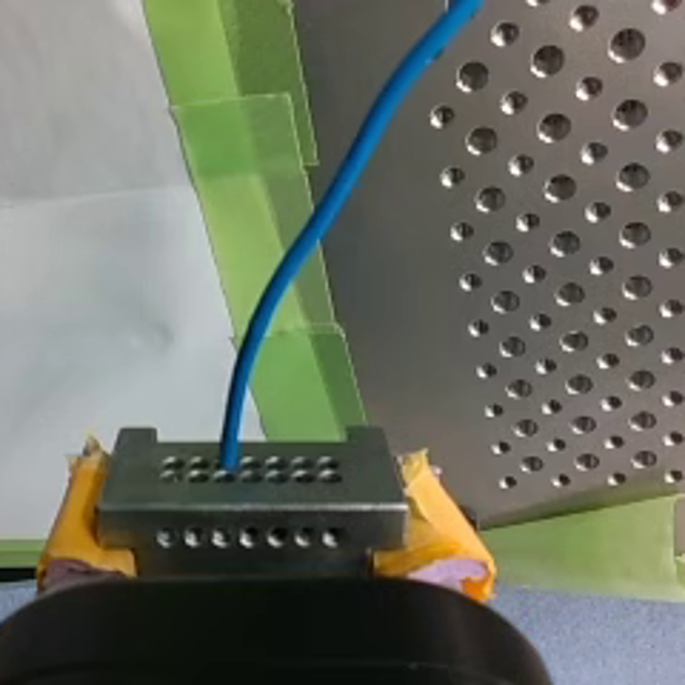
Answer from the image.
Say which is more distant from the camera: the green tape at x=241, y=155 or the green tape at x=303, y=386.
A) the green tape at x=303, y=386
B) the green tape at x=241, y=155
A
